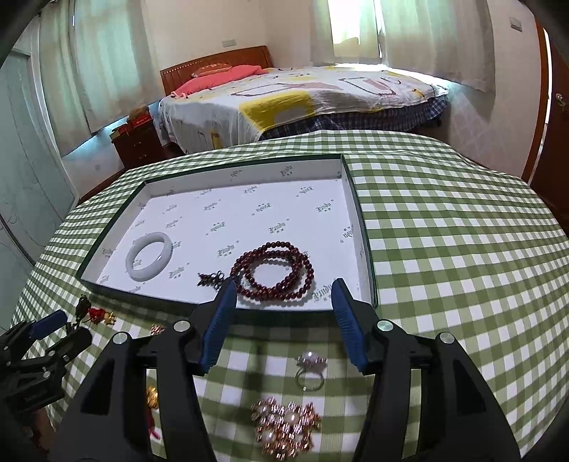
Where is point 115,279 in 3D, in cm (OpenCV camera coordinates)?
(-21.2, 6.3, 21.0)

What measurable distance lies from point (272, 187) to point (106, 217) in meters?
0.34

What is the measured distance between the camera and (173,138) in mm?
1596

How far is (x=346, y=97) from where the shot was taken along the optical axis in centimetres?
61.6

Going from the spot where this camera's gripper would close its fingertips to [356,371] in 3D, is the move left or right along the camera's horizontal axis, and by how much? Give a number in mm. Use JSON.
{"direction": "right", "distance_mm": 49}

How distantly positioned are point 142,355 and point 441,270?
0.740ft

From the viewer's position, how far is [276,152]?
412mm

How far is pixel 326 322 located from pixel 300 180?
0.660 ft

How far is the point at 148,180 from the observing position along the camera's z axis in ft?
1.05

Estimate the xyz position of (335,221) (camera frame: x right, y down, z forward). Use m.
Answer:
(0.055, -0.009, 0.228)

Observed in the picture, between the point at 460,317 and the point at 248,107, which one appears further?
the point at 248,107

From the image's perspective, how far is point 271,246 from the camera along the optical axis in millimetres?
202

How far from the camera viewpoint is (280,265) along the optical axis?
0.20m

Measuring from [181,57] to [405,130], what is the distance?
2.38 meters

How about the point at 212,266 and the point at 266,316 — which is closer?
the point at 266,316

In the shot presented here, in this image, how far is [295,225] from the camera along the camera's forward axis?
23.4 centimetres

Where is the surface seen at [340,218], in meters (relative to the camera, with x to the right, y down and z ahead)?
(0.060, -0.012, 0.231)

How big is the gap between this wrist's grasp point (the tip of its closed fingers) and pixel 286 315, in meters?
0.02

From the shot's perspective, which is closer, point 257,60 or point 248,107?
point 248,107

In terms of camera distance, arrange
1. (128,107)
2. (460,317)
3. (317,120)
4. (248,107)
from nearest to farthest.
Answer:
(460,317)
(248,107)
(317,120)
(128,107)

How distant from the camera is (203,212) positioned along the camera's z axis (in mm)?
276

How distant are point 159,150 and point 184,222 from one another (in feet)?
6.73

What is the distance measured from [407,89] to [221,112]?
3.173 ft

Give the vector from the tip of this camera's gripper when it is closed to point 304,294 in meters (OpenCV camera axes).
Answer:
(0.015, 0.016, 0.044)

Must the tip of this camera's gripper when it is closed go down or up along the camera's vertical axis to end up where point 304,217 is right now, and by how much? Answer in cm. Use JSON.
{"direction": "up", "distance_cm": 5.0}

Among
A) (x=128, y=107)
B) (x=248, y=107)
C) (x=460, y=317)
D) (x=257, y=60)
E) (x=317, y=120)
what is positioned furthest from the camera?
(x=257, y=60)

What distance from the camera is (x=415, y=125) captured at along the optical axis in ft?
3.07
